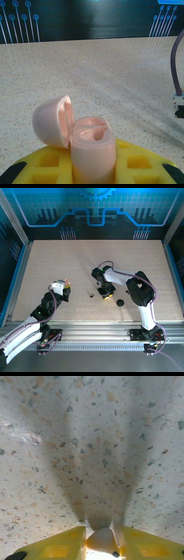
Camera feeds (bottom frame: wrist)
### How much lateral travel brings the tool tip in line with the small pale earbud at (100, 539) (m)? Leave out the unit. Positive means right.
-0.001

